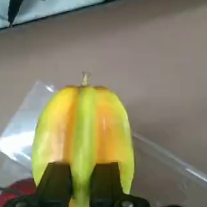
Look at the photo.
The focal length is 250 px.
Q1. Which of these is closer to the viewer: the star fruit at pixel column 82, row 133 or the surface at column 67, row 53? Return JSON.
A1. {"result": "star fruit at pixel column 82, row 133"}

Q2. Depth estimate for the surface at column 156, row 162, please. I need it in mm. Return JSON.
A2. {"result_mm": 367}

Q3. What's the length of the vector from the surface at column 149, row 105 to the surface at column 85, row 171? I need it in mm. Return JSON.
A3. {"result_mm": 248}

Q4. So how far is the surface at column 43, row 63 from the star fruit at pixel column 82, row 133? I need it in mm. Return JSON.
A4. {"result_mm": 260}

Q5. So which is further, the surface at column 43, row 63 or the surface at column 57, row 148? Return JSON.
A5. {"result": "surface at column 43, row 63"}

